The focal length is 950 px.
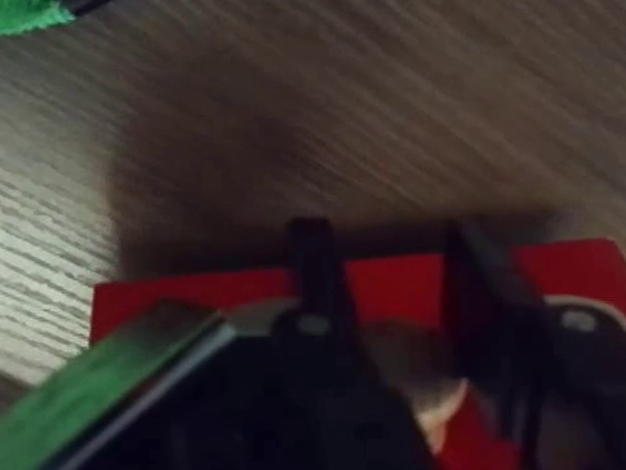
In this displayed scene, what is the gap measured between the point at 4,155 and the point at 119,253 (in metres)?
0.037

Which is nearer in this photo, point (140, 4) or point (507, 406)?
point (507, 406)

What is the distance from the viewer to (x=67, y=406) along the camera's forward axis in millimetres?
108

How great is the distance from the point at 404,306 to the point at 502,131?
0.045 meters

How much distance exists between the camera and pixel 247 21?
0.190 metres

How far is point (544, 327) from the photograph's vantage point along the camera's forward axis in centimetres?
13.0

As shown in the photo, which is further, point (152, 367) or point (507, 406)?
point (507, 406)

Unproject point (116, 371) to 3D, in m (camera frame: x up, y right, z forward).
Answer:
(-0.017, -0.024, 0.115)

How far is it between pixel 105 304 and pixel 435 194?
0.261ft

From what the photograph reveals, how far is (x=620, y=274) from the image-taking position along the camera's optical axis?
8.03 inches

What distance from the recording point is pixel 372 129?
0.684 ft

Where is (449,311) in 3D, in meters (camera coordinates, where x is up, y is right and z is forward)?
(-0.013, 0.024, 0.168)

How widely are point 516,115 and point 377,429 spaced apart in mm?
127

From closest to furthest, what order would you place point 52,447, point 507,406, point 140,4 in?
point 52,447 < point 507,406 < point 140,4

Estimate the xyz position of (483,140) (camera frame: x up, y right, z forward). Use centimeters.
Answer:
(2.1, 3.8, 21.3)

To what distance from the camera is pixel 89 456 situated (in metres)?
0.099

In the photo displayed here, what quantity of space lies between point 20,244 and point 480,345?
0.121m

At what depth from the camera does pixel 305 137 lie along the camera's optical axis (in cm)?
20.8

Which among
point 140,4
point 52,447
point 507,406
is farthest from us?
point 140,4

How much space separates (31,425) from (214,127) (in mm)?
110

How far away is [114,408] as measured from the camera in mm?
107

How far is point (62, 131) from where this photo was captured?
0.660ft

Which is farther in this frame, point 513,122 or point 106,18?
point 513,122
